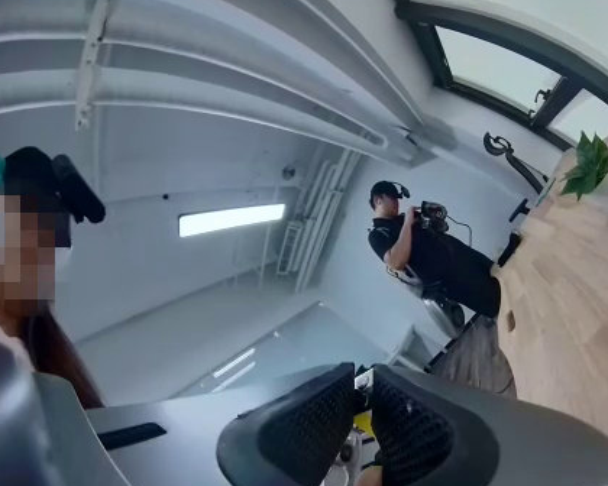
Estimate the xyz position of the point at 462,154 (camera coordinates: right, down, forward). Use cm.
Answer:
(164.9, -101.9, 189.1)

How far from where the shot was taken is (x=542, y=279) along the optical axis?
1.284 ft

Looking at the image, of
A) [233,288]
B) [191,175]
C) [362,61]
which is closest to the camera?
[362,61]

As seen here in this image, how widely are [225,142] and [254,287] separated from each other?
7.875 ft

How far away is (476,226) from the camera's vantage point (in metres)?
2.178

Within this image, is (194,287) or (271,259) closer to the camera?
(194,287)

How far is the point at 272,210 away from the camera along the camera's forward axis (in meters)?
2.683

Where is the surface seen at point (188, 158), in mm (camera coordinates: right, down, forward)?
(-1172, -838, 2137)

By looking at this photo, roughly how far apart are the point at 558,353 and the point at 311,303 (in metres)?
3.861

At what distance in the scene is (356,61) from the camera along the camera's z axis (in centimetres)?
115.0

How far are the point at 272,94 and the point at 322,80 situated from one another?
1.255m

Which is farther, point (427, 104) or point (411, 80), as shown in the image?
point (427, 104)

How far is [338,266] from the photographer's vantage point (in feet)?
12.524

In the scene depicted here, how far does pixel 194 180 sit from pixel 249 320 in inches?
81.86

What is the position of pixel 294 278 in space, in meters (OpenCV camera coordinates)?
(-0.195, 0.692, 4.346)

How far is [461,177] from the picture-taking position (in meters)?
2.233

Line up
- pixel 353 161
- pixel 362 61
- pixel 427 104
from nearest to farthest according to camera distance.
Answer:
pixel 362 61 < pixel 427 104 < pixel 353 161

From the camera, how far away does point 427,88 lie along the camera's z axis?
4.669 ft

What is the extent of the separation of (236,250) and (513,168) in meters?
3.670

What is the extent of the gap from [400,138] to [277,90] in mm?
1365

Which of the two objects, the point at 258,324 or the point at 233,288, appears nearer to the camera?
the point at 258,324

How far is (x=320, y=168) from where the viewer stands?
3198mm

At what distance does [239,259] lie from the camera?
348.9cm
